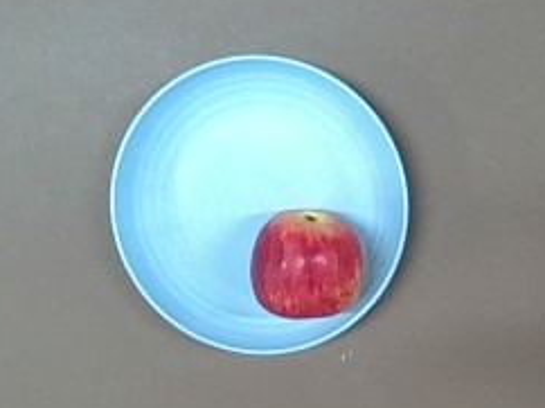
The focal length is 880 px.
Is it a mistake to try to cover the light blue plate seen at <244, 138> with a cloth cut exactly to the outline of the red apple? Yes.
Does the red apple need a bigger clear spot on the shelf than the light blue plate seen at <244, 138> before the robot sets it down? No.
